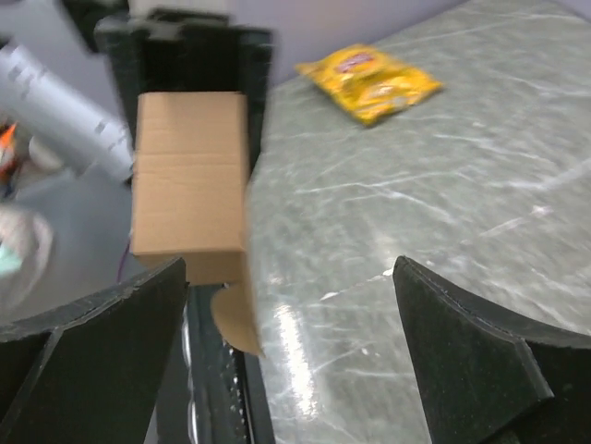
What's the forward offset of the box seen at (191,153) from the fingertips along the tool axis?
Approx. 8.3 centimeters

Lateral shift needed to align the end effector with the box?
Left by 6.0 centimeters

